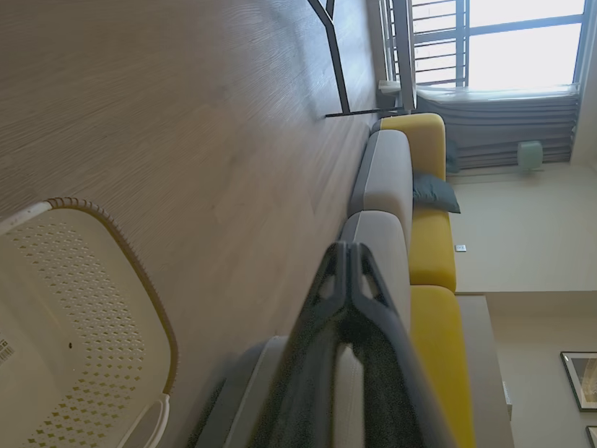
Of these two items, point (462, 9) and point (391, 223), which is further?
point (462, 9)

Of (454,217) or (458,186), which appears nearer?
(454,217)

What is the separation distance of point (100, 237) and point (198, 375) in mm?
473

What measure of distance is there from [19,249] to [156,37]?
49.3 cm

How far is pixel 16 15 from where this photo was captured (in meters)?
0.508

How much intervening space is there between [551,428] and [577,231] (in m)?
1.594

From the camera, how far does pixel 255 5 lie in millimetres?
1138

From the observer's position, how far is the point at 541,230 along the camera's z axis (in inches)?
107.39

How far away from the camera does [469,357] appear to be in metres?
2.058

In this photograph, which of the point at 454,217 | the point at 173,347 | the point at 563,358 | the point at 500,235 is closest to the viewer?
the point at 173,347

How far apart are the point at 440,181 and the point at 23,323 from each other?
9.731 feet

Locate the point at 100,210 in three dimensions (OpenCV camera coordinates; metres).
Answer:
(-0.222, -0.016, 0.440)

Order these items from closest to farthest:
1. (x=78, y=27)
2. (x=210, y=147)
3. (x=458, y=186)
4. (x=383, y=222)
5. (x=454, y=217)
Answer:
1. (x=78, y=27)
2. (x=210, y=147)
3. (x=383, y=222)
4. (x=454, y=217)
5. (x=458, y=186)

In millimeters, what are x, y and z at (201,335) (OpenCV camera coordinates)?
(-209, 245, 834)

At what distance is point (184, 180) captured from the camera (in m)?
0.806

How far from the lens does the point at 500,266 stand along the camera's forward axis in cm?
253.3

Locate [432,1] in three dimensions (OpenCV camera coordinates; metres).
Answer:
(1.309, -2.209, 3.224)

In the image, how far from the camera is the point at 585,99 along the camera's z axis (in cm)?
297.8

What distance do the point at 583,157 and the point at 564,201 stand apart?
32.23 inches

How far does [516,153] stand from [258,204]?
352.4 centimetres

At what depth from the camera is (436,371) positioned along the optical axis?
65.14 inches

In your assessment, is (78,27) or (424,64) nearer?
(78,27)

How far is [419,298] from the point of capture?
6.824 ft
